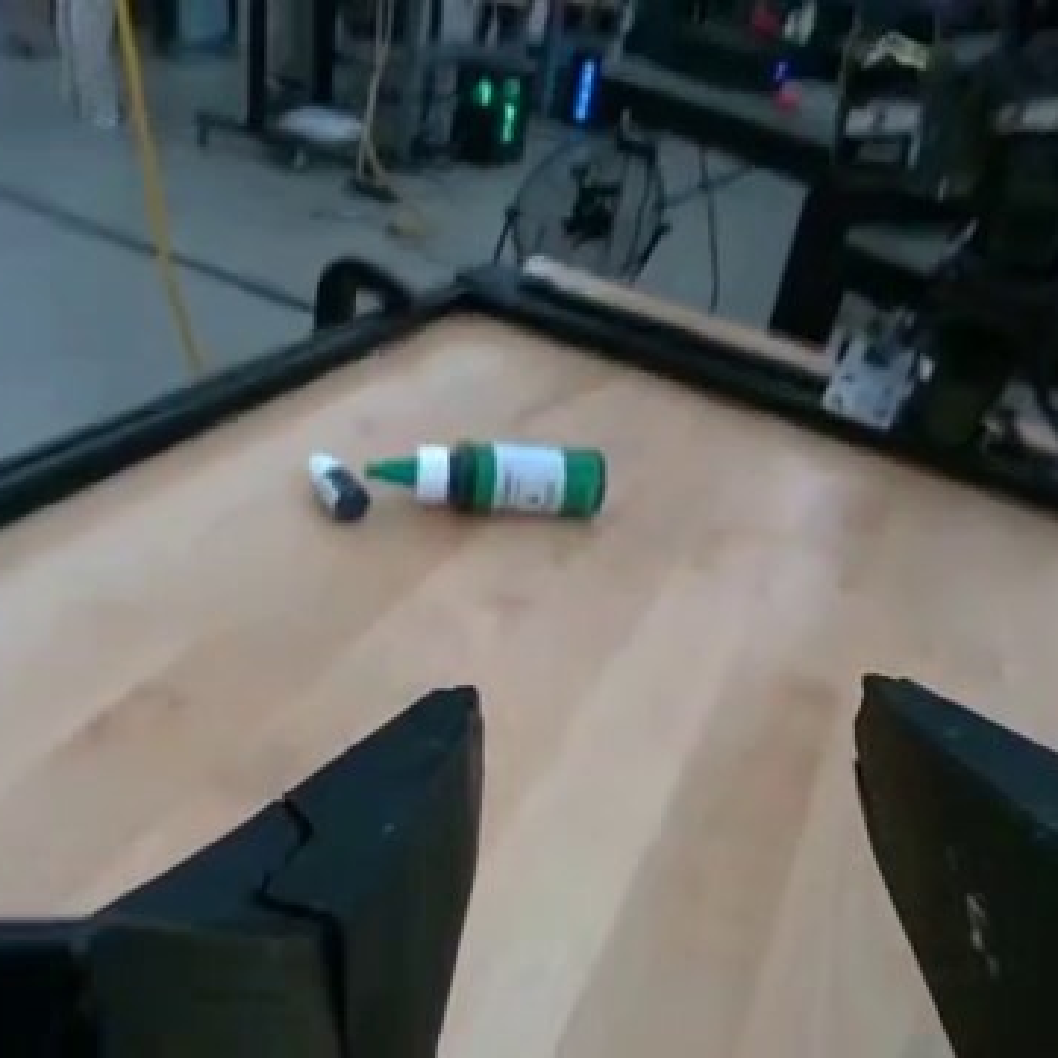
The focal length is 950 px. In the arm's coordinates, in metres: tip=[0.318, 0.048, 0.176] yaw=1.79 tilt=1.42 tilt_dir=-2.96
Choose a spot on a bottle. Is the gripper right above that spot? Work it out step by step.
Bottle: pixel (506, 480)
Where the gripper would land: below the image
Offset right in the image ≈ -0.015 m
Offset up in the image ≈ 0.347 m
Image right, in the arm's axes = (cos(yaw), sin(yaw)) = (cos(1.79), sin(1.79)) = (-0.217, 0.976)
Image up, in the arm's axes = (-sin(yaw), cos(yaw)) = (-0.976, -0.217)
Move = offset right · image right + offset up · image up = -0.015 · (-0.217, 0.976) + 0.347 · (-0.976, -0.217) = (-0.335, -0.090) m
Goal = tip + move = (0.318, 0.048) + (-0.335, -0.090) = (-0.017, -0.042) m
Length of the move = √((-0.335)² + (-0.090)²) = 0.347 m
Lined up (within 0.02 m)? 0.347 ≥ 0.02, so no
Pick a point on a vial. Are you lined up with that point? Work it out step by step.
Vial: pixel (339, 489)
Where the gripper would land: below the image
Offset right in the image ≈ -0.094 m
Offset up in the image ≈ 0.328 m
Image right, in the arm's axes = (cos(yaw), sin(yaw)) = (cos(1.79), sin(1.79)) = (-0.217, 0.976)
Image up, in the arm's axes = (-sin(yaw), cos(yaw)) = (-0.976, -0.217)
Move = offset right · image right + offset up · image up = -0.094 · (-0.217, 0.976) + 0.328 · (-0.976, -0.217) = (-0.300, -0.163) m
Goal = tip + move = (0.318, 0.048) + (-0.300, -0.163) = (0.018, -0.115) m
Length of the move = √((-0.300)² + (-0.163)²) = 0.341 m
Lined up (within 0.02 m)? 0.341 ≥ 0.02, so no
